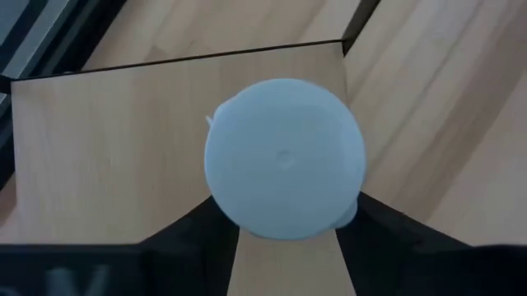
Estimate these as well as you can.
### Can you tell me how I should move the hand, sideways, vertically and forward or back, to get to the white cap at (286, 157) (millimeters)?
I'd say 5mm to the left, 31mm up and 35mm back.

